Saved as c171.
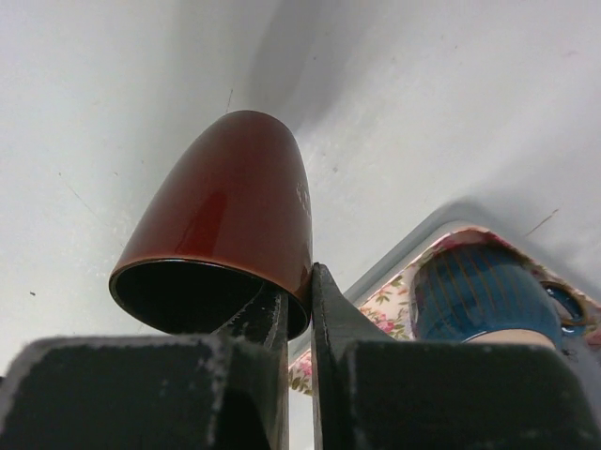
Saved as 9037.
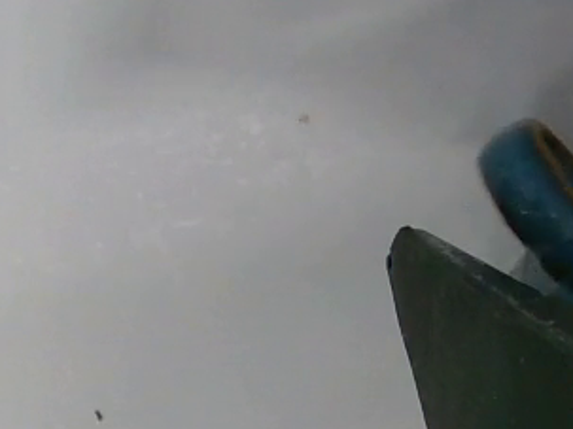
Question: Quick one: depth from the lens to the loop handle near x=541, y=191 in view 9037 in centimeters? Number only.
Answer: 15.2

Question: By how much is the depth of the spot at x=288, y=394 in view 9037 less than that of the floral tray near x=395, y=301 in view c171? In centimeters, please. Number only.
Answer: 5.1

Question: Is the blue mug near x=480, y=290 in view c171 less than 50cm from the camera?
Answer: Yes.

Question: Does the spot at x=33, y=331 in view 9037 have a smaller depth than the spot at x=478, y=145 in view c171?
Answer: No.

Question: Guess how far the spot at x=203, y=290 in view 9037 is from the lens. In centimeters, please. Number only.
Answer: 21.0

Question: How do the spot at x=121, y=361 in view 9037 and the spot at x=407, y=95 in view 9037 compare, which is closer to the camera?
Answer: spot at x=407, y=95 in view 9037

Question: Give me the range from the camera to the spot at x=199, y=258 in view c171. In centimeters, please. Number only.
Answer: 9.9

